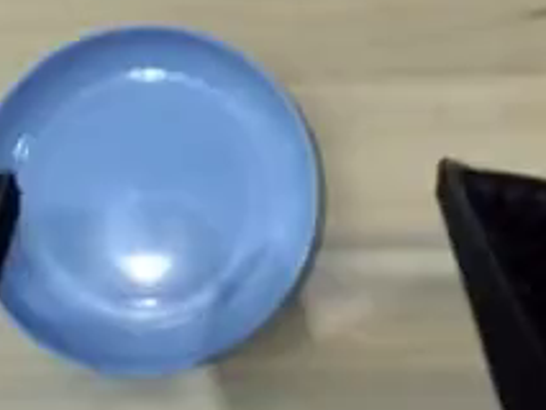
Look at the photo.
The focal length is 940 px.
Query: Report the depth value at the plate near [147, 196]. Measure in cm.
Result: 49.1 cm
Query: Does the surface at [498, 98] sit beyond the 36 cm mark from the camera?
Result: yes
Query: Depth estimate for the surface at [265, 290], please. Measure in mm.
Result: 481 mm
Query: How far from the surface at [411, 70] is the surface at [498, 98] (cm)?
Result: 4.7 cm
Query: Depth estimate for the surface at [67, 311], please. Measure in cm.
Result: 48.5 cm
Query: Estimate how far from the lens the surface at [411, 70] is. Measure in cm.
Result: 49.6 cm
